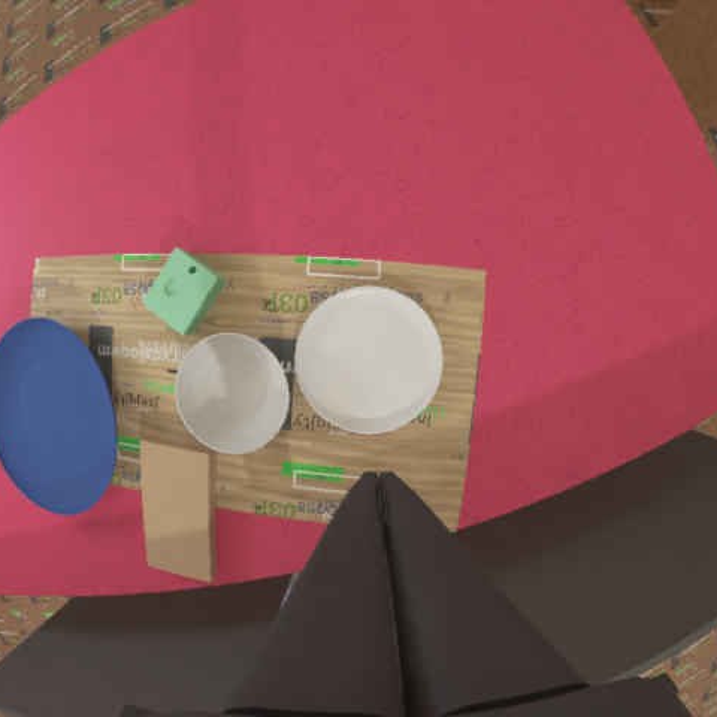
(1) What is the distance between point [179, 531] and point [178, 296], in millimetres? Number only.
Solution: 287
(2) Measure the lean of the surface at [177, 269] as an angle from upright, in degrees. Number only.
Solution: 90
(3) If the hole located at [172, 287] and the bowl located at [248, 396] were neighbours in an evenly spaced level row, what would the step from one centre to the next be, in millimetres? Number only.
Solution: 138
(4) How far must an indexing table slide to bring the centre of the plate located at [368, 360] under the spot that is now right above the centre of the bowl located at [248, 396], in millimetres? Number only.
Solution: 150
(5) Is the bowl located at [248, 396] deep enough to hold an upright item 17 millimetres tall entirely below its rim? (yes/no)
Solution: yes
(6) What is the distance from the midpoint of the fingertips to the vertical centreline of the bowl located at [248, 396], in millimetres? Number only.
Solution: 156
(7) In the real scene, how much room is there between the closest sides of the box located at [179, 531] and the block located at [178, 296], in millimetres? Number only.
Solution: 132
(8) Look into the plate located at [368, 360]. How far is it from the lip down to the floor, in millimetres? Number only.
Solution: 9
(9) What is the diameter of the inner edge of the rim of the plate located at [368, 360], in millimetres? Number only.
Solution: 156
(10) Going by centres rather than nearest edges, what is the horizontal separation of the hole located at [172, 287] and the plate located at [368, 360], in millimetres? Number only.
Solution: 235
